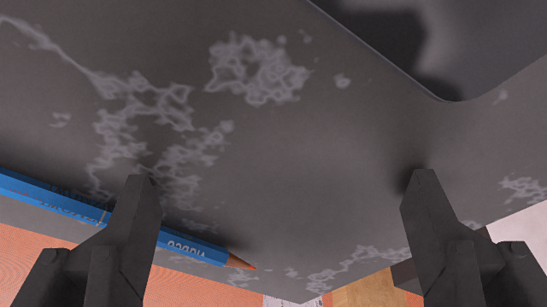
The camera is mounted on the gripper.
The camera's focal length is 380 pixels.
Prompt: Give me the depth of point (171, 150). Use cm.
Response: about 12cm

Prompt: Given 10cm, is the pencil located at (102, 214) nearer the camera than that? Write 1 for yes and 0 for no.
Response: 0

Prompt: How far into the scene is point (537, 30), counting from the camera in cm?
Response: about 8cm

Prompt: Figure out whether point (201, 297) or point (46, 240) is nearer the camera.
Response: point (46, 240)

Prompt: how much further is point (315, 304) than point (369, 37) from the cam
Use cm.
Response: about 140cm

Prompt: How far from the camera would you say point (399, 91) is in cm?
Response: about 11cm

